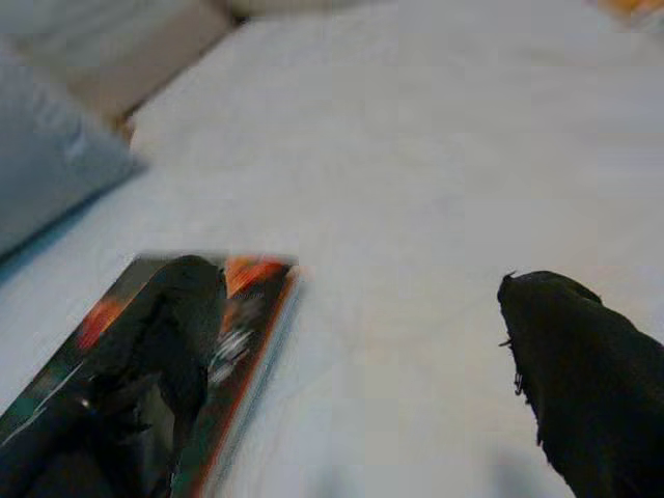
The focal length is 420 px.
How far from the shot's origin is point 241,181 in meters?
0.434

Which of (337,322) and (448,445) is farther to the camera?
(337,322)

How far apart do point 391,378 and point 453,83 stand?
407mm

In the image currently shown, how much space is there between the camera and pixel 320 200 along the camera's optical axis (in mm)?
381

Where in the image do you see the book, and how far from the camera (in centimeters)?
(255, 310), 26.4 centimeters

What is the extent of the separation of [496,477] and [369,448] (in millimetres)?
59

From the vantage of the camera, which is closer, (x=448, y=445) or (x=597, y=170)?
(x=448, y=445)

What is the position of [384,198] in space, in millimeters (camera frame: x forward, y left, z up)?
(366, -46, 40)

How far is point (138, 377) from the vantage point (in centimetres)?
6.2

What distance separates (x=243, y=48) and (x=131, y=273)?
64.0 cm

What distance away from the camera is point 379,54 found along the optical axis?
646 mm

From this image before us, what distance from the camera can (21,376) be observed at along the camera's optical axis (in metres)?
0.279

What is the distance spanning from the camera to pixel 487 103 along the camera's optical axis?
18.24 inches

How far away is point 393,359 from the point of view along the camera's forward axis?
9.67 inches

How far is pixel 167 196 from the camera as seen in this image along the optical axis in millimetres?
437

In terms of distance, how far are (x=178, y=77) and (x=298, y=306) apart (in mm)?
648

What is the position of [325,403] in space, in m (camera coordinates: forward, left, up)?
(0.233, 0.004, -0.088)

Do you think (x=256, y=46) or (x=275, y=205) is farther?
(x=256, y=46)
